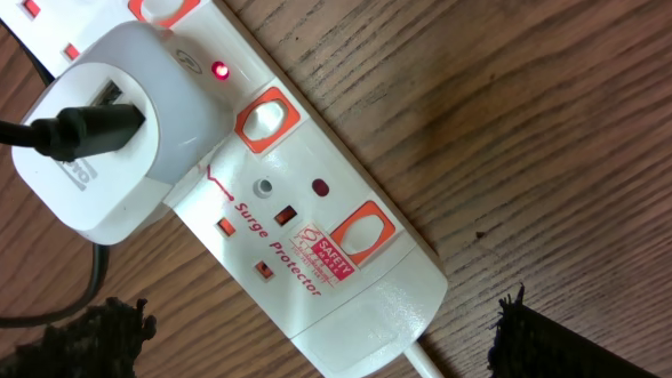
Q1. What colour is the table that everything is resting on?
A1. The table is brown.

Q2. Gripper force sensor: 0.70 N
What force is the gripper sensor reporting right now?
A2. The gripper force sensor reads 0.70 N.

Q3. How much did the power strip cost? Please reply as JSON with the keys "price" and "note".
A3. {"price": null, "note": "The photo can't show what the power strip cost."}

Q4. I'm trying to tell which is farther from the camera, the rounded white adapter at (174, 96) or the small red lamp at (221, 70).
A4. The farther one is the small red lamp.

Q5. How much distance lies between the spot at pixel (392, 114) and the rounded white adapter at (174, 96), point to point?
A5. That's roughly 83 mm.

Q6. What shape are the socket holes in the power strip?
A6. Small rectangles

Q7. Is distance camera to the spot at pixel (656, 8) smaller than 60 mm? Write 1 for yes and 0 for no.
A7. 0

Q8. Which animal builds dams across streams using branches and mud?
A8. The beaver

